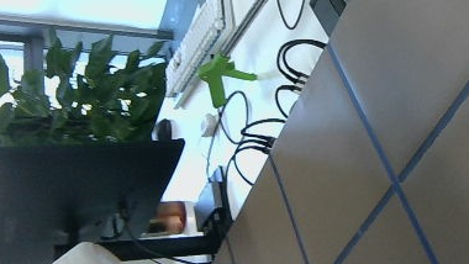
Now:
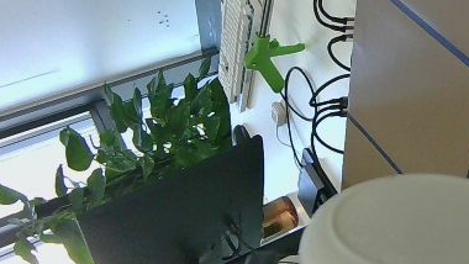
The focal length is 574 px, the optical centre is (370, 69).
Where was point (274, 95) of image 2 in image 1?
[211, 108]
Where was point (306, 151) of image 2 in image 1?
[219, 169]
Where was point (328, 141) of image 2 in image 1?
[243, 169]
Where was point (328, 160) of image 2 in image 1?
[236, 186]
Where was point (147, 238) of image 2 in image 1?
[43, 193]
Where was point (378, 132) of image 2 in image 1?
[288, 180]
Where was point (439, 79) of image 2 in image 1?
[354, 158]
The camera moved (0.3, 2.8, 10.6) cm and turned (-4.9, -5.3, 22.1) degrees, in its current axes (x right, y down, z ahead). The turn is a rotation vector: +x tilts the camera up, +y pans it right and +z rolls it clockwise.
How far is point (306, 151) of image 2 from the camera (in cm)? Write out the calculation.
Same point in image 1: (219, 169)
Lens distortion: small
Without the rotation = (219, 169) rotated by (4.9, 5.3, -22.1) degrees = (313, 157)
Disparity in x = 313 - 306 = 7 px, too small to triangulate
Depth by eye ~ 121.0 cm
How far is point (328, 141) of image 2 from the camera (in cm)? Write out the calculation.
Same point in image 1: (243, 169)
Lens distortion: small
Without the rotation = (243, 169) rotated by (4.9, 5.3, -22.1) degrees = (334, 148)
Disparity in y = 148 - 141 = 7 px, too small to triangulate
Depth by eye ~ 104.8 cm
